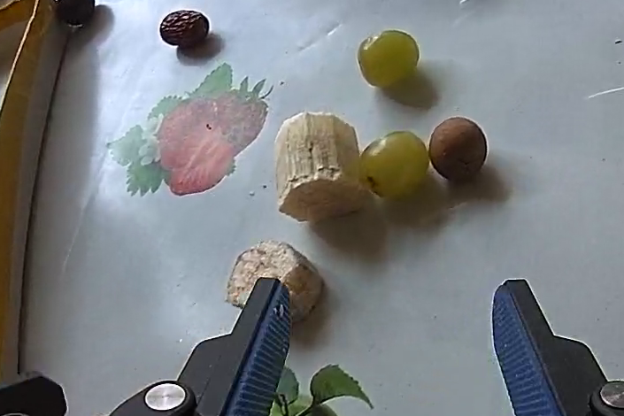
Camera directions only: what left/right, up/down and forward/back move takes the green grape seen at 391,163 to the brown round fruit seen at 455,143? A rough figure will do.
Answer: Right: 2 centimeters; up: 1 centimeter; back: 0 centimeters
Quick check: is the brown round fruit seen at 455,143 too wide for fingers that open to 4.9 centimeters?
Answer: Nope
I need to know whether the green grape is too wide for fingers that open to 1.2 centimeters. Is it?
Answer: Yep
